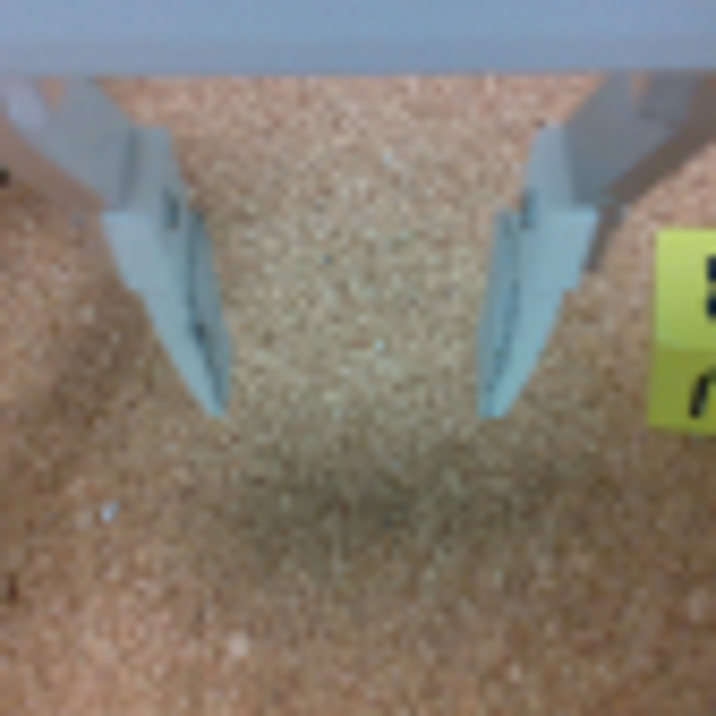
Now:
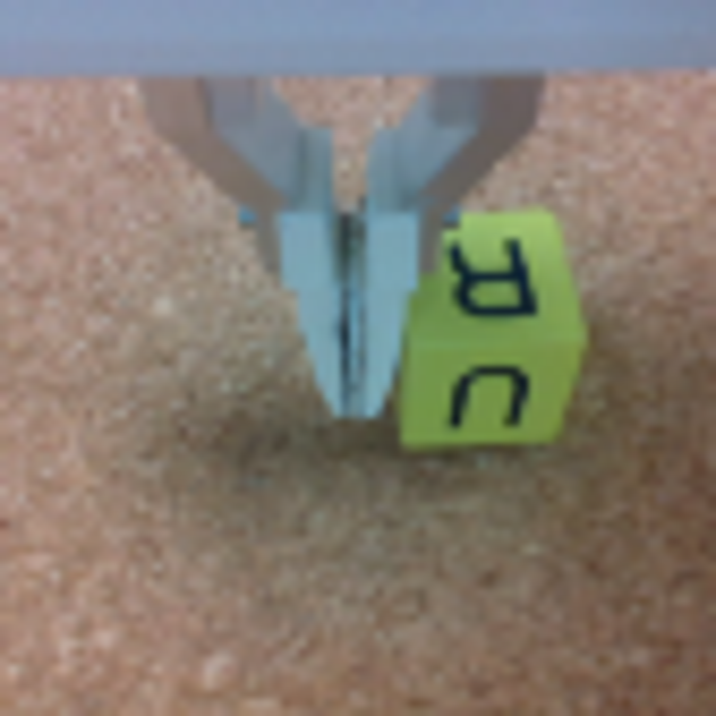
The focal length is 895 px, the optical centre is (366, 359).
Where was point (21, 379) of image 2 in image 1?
[446, 320]
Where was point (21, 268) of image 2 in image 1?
[426, 218]
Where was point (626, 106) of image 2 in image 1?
out of view
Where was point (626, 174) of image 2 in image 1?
out of view
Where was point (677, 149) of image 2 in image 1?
out of view
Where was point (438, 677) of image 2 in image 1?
out of view
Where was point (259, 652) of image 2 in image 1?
out of view
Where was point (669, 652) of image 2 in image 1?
out of view
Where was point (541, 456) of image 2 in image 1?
out of view
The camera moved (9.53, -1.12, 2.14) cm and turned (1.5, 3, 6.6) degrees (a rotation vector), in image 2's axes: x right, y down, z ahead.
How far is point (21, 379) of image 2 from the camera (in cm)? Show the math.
Same point in image 1: (446, 320)
Lens distortion: small
With the camera's turn undone = (446, 320) rotated by (-1.5, -3, -6.6) degrees = (395, 337)
Shift in x = 395 - 21 = 374 px
Pixels from centre = 395 - 366 = 29 px
Depth = (focal length * move right - pixels from centre * move ahead) / shift = (895 * 9.53 - 29 * 2.14) / 374 = (8529.35 - 62.06) / 374 = 8467.29 / 374 = 22.6 cm
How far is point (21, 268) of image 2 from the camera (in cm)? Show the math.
Same point in image 1: (426, 218)
Lens distortion: small
With the camera's turn undone = (426, 218) rotated by (-1.5, -3, -6.6) degrees = (364, 239)
Shift in x = 364 - 21 = 343 px
Pixels from centre = 364 - 366 = -2 px
Depth = (focal length * move right - pixels from centre * move ahead) / shift = (895 * 9.53 - (-2) * 2.14) / 343 = (8529.35 - (-4.28)) / 343 = 8533.63 / 343 = 24.9 cm
